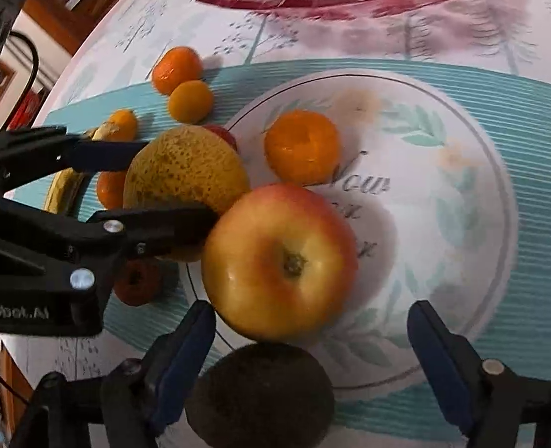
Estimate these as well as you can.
Q1. distance from camera to the red-yellow apple at (281,261)?
A1. 0.108 m

Q2. Please determine how far apart the dark brown round fruit at (260,403) and the red-yellow apple at (281,261) are.
A2. 0.054 m

Q3. Tell me how far into the scene the dark brown round fruit at (260,403) sits, measured from the camera.
A3. 0.098 m

Q4. How far is the point at (180,187) from me, looking through this camera?
A4. 0.126 m

Q5. Which is the far one, the point at (419,11) or the point at (276,32)?
A5. The point at (276,32)

